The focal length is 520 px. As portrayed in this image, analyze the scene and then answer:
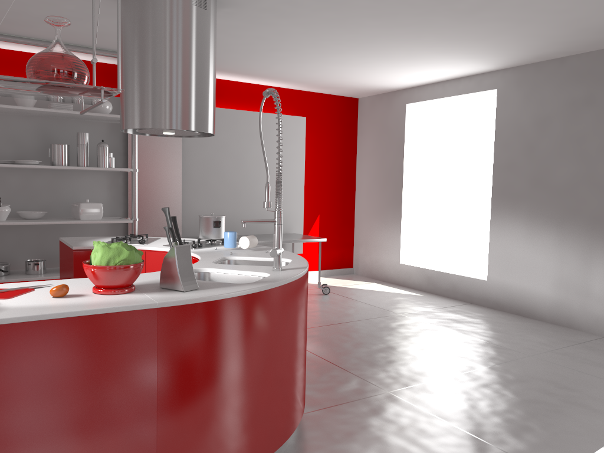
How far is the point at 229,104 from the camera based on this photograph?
21.6 feet

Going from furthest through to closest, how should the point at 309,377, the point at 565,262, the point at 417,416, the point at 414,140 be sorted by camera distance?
the point at 414,140 → the point at 565,262 → the point at 309,377 → the point at 417,416

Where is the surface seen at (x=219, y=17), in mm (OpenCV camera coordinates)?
(-646, -1631, 4080)

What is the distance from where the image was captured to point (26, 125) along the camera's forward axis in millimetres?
5136

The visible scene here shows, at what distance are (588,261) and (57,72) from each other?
15.5ft

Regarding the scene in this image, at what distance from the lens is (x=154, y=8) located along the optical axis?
330 cm

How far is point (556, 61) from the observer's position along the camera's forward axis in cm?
509

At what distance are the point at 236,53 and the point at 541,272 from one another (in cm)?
376

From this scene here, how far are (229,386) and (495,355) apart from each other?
278cm

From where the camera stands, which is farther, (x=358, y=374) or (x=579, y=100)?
(x=579, y=100)

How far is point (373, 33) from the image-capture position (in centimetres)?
441

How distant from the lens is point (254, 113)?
6450 millimetres

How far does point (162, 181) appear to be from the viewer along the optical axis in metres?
5.83

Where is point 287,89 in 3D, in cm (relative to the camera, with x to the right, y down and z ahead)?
(-19, -184, 701)

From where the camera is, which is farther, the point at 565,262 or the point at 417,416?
the point at 565,262

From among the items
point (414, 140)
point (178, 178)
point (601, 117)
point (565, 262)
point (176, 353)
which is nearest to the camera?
point (176, 353)

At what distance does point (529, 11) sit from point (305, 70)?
2.67 metres

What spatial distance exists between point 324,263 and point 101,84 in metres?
3.76

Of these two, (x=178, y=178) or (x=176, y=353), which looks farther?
(x=178, y=178)

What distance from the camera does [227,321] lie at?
207cm

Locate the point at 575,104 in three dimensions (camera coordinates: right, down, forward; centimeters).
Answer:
(258, -115, 493)

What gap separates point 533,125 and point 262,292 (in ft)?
13.7

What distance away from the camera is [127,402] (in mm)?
1848
